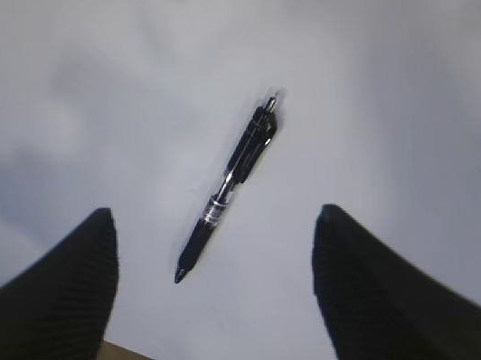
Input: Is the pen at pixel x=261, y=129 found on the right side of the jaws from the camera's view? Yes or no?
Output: Yes.
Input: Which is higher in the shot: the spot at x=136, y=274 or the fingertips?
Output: The fingertips.
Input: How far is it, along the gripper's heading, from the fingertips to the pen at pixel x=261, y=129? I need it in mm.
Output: 130 millimetres.
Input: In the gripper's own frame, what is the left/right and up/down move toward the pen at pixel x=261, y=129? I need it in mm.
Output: 31 millimetres right, 34 millimetres down.
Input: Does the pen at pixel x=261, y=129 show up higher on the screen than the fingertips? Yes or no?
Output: Yes.
